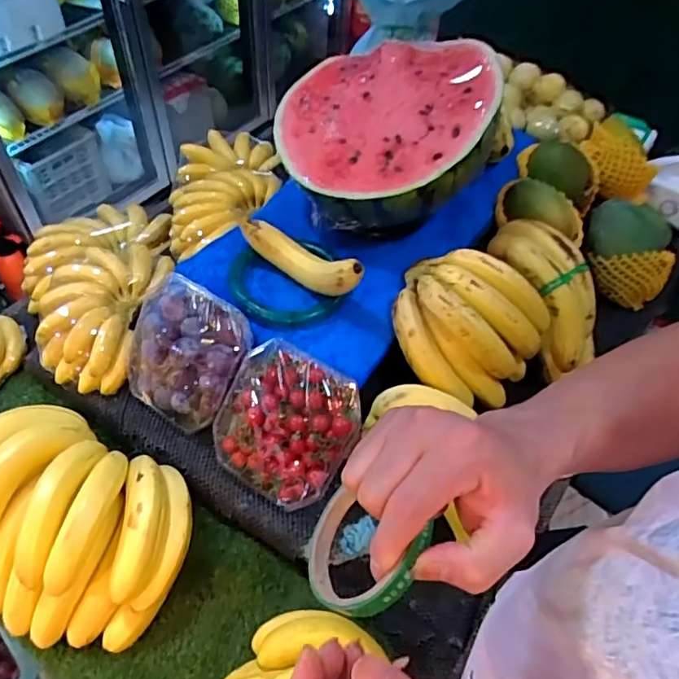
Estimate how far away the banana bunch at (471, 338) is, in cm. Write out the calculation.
Edge pixels: (399, 291), (535, 356)
True size: about 17.5 cm
Apparent size = sqrt((535 - 399)^2 + (356 - 291)^2) = 151 px
Focal length: about 560 px
Depth = focal length * true size / apparent size = 560 * 17.5 / 151 = 64.9 cm
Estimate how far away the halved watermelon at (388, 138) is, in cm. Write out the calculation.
Edge pixels: (273, 138), (502, 138)
True size: about 28.1 cm
Apparent size = 502 - 273 = 229 px
Depth = focal length * true size / apparent size = 560 * 28.1 / 229 = 68.7 cm
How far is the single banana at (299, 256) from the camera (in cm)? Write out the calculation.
Edge pixels: (240, 228), (361, 278)
True size: about 15.1 cm
Apparent size = sqrt((361 - 240)^2 + (278 - 228)^2) = 131 px
Depth = focal length * true size / apparent size = 560 * 15.1 / 131 = 64.5 cm
